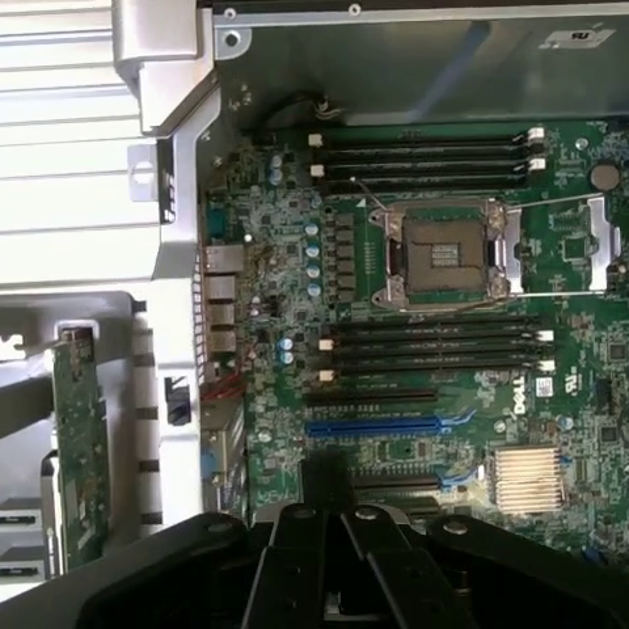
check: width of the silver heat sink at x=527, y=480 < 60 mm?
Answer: Yep
